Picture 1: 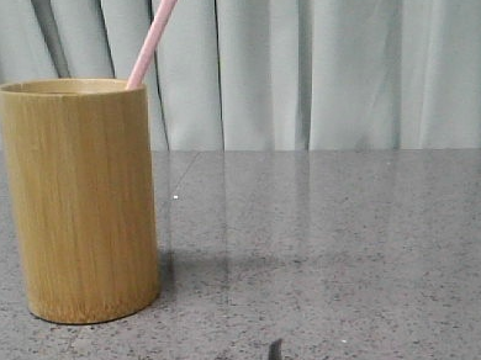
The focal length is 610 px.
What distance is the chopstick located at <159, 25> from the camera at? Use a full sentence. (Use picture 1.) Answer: The distance between the lens and the chopstick located at <159, 25> is 32.9 cm.
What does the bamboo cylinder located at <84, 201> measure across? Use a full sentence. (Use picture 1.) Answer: Width-wise, the bamboo cylinder located at <84, 201> comes in at 7.6 cm.
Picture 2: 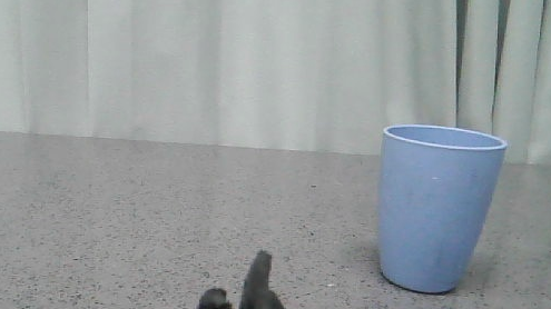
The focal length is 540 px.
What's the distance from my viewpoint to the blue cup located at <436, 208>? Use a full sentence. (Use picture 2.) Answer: The blue cup located at <436, 208> is at a depth of 34.8 cm.
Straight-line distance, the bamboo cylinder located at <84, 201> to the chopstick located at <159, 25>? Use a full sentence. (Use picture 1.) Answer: Taking depth into account, the bamboo cylinder located at <84, 201> and the chopstick located at <159, 25> are 10.3 cm apart.
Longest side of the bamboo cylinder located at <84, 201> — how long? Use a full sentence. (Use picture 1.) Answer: Measured end to end, the bamboo cylinder located at <84, 201> is approximately 14.9 cm.
